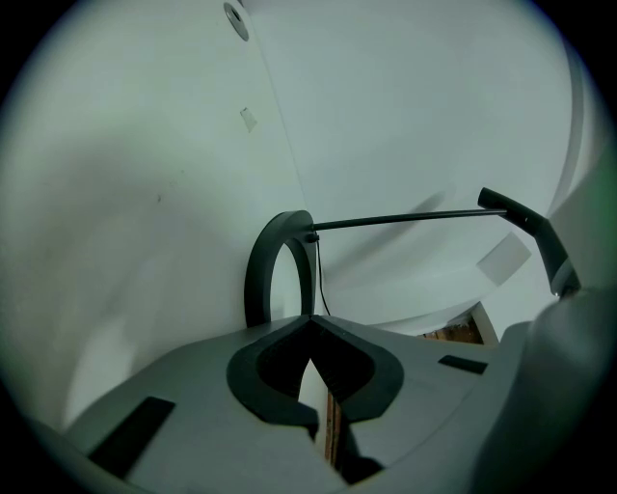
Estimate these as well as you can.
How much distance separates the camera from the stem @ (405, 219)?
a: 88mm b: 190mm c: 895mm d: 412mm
b

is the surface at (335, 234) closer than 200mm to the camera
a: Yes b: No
b

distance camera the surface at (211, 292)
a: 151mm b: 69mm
b

